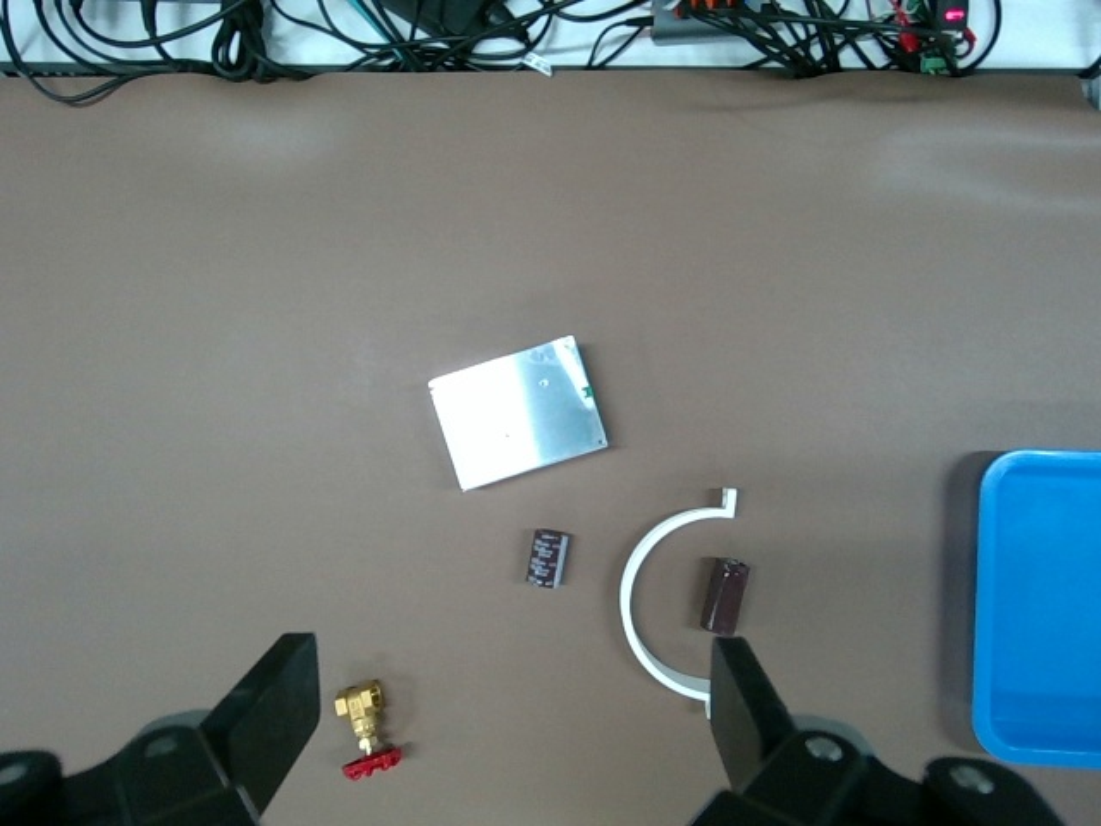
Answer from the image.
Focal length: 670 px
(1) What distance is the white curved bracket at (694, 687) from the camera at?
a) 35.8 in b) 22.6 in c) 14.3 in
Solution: b
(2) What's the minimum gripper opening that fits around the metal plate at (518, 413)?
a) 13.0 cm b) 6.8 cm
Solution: a
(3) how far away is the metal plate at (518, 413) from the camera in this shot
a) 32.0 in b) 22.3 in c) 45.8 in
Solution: b
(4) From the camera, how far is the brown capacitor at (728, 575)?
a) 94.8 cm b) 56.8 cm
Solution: b
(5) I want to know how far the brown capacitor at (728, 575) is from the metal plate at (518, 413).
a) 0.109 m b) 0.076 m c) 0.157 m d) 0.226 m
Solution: d
